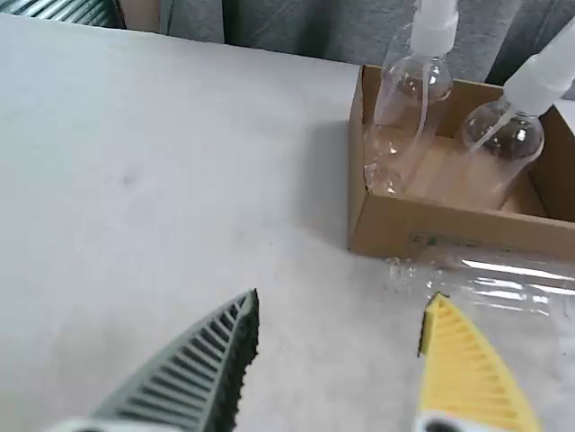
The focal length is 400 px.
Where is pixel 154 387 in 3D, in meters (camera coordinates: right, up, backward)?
(-0.027, -0.035, -0.083)

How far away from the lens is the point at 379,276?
24.7cm

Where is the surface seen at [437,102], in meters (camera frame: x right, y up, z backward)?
(0.086, 0.067, -0.236)

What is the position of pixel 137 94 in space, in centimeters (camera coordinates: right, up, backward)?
(-13.1, 10.6, -35.1)

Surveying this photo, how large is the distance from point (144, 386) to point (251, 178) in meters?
0.222

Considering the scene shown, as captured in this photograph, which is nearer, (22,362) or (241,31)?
(22,362)

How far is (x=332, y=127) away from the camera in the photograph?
0.353 m

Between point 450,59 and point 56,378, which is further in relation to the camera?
point 450,59

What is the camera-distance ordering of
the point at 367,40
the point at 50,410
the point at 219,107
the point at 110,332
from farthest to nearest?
the point at 367,40 → the point at 219,107 → the point at 110,332 → the point at 50,410

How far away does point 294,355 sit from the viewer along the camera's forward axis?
0.207 metres

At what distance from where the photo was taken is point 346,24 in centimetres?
41.0

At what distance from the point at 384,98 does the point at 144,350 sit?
195mm

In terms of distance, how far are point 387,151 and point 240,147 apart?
116mm

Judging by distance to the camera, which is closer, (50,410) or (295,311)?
(50,410)

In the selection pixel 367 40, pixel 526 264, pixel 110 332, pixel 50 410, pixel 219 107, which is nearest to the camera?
pixel 50 410

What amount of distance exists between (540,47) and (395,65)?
306 millimetres

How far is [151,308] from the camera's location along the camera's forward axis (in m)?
0.216

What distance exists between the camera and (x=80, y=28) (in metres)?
0.414

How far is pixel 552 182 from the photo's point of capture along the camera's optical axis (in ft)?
0.995

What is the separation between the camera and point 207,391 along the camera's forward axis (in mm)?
86

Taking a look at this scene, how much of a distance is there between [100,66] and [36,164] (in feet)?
0.453

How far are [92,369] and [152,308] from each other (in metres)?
0.039

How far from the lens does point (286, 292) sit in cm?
23.2
